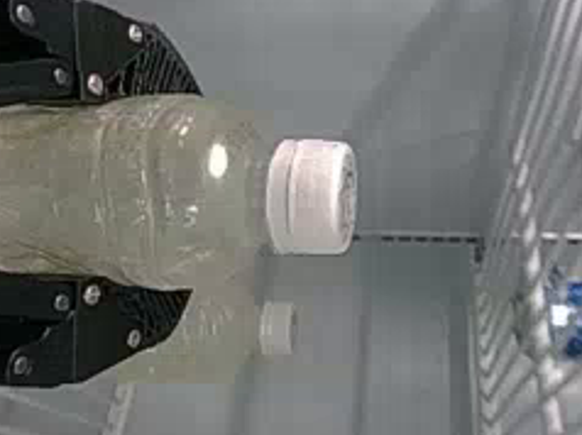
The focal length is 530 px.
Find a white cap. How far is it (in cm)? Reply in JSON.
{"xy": [314, 184], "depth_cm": 13.9}
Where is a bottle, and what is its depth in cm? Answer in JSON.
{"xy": [135, 191], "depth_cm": 13.1}
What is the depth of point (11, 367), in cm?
11.2
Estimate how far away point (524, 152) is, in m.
0.297
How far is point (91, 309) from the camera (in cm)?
13.2
